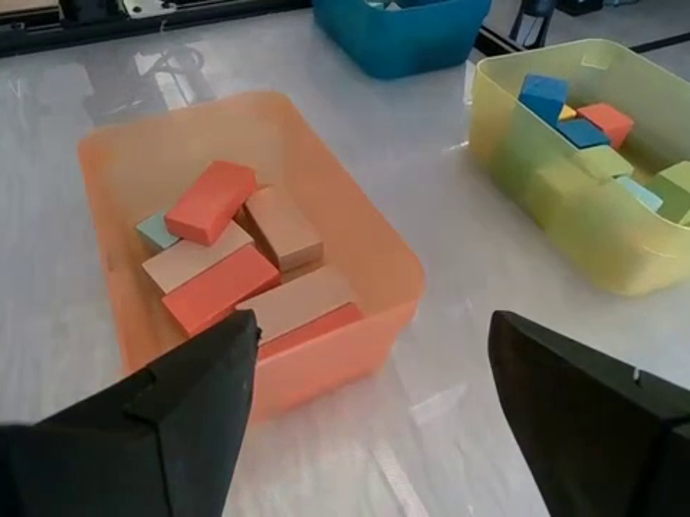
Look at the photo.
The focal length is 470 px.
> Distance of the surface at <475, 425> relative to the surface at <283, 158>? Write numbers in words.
twenty centimetres
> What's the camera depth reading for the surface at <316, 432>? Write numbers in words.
twenty-two centimetres
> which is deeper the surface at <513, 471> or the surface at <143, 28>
the surface at <143, 28>
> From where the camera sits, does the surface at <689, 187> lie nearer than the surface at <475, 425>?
no
